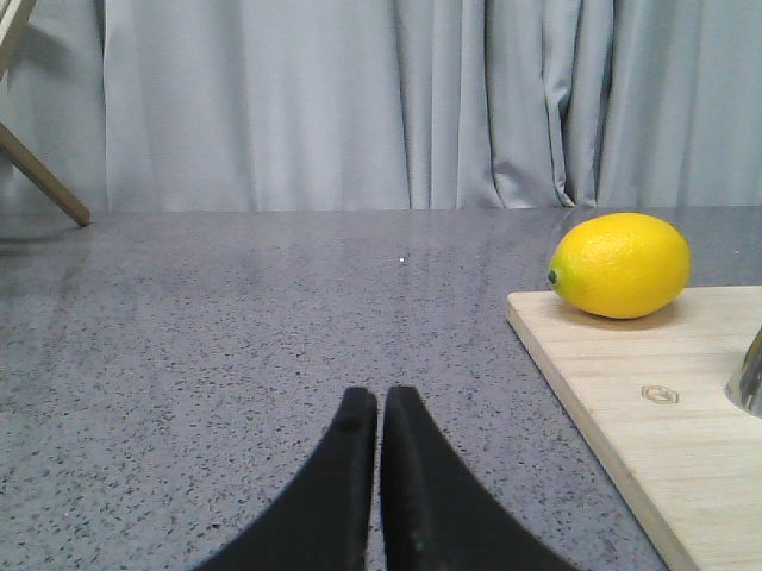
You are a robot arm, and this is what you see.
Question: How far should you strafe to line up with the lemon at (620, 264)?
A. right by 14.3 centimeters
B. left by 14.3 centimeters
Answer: A

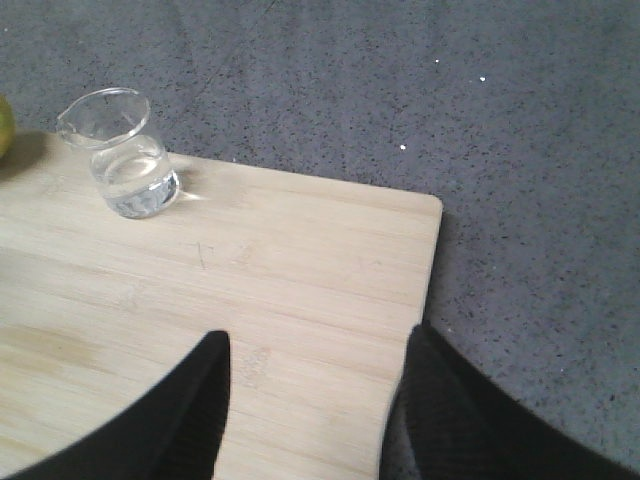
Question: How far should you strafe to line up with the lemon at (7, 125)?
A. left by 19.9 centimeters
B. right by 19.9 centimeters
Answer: A

